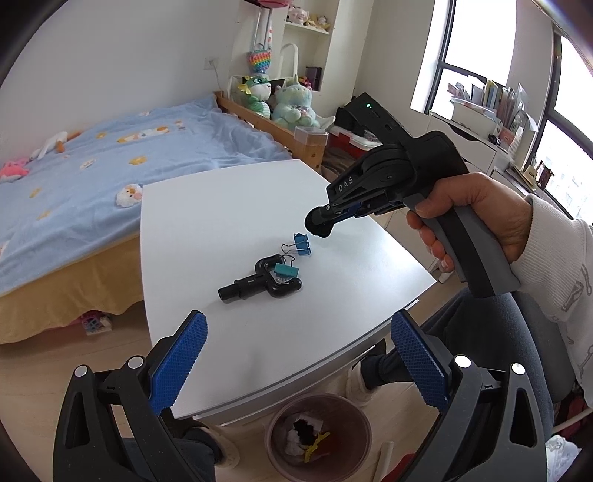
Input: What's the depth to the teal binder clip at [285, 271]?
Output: 9.5 inches
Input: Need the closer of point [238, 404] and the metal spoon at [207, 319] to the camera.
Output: I can't answer that: there isn't a metal spoon in the photo.
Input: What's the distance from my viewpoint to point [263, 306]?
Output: 8.7 inches
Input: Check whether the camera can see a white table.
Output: yes
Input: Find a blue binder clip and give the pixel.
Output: [304, 244]
